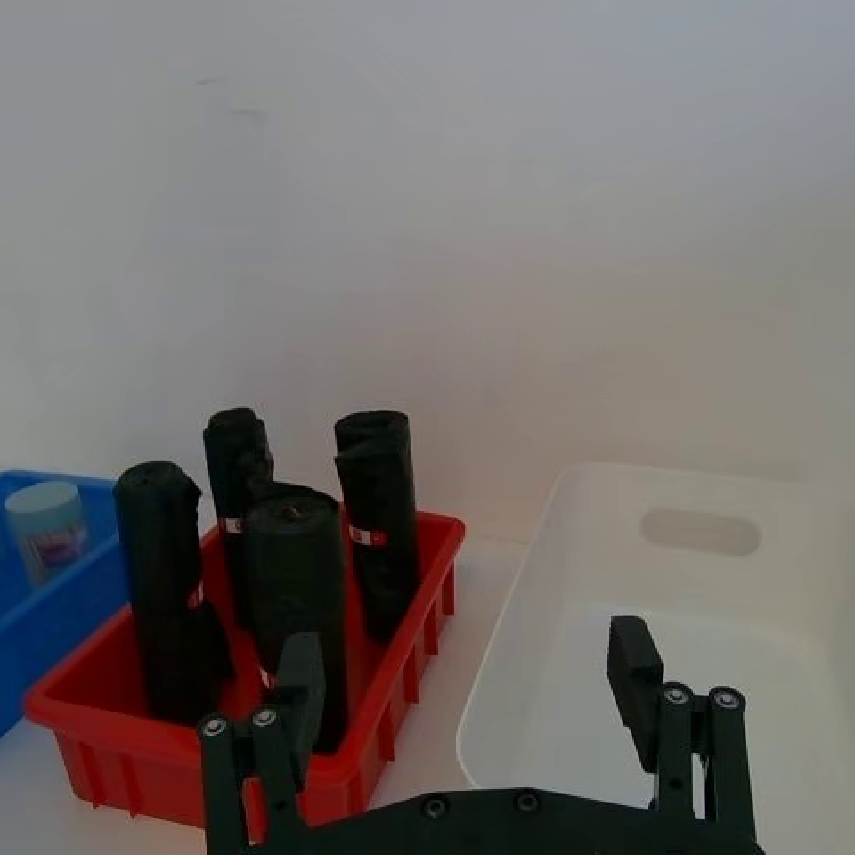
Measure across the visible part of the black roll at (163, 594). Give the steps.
Physical span ≈ 3.7 cm
Edges: (131, 600), (201, 587)
Span in the image = √((201 - 131)² + (600 - 587)²) = 71 px
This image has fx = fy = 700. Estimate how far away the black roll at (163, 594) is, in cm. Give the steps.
Depth = focal length · physical span / span in the image = 700 · 3.7 / 71 = 36.5 cm
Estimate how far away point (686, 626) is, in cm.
49.4
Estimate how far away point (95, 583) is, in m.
0.478
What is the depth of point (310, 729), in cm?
14.9
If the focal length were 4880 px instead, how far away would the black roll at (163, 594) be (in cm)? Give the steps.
Depth = focal length · physical span / span in the image = 4880 · 3.7 / 71 = 254.3 cm
